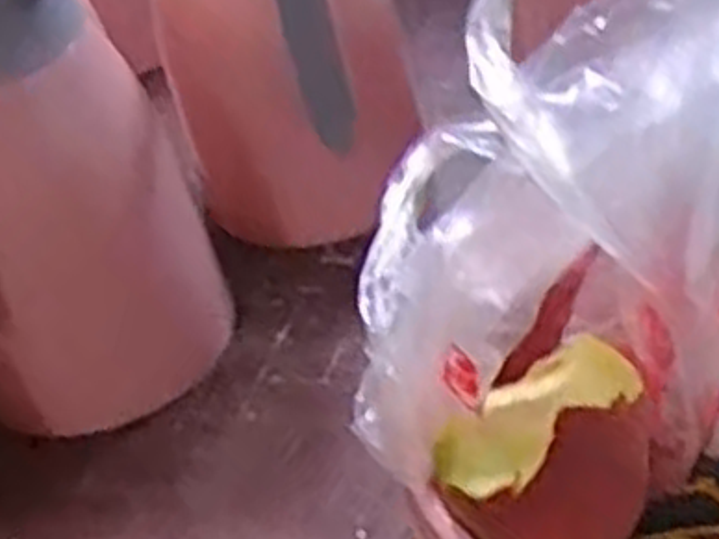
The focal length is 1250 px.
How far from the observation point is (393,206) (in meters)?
0.431

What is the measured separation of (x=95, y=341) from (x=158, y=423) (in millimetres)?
59

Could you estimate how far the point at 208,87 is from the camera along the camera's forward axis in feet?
2.247

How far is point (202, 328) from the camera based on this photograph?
0.631 meters

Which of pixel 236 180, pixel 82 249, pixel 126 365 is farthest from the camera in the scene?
pixel 236 180

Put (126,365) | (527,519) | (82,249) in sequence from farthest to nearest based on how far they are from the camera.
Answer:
(126,365), (82,249), (527,519)

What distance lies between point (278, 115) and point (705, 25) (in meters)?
0.382

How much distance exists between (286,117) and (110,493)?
0.741 feet

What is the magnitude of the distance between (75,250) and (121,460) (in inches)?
4.57

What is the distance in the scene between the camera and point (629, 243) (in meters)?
0.346

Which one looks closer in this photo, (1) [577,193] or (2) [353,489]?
(1) [577,193]

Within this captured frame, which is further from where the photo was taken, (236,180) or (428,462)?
(236,180)

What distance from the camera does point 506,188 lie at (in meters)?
0.367

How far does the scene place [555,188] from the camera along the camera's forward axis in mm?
356

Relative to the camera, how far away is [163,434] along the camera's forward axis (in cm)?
61.7

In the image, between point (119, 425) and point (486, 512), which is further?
point (119, 425)

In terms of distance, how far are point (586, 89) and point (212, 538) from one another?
0.973 feet

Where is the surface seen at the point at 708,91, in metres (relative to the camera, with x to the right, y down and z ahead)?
(0.095, -0.048, 0.333)

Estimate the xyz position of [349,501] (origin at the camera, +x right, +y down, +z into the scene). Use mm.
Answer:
(-4, 101, 552)

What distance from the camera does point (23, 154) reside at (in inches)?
19.73

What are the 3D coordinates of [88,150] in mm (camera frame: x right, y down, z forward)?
(-113, -50, 525)

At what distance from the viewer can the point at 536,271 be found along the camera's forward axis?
0.359m

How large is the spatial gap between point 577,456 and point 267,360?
1.033 ft
